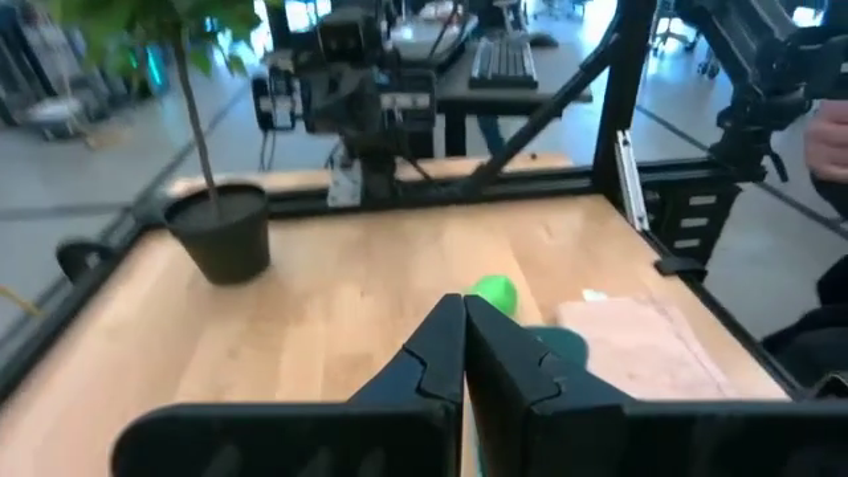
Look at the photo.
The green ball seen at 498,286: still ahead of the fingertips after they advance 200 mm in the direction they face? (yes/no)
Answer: yes
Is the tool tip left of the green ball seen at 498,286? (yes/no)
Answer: yes
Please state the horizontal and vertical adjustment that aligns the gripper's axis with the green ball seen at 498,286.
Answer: right: 64 mm, then down: 145 mm
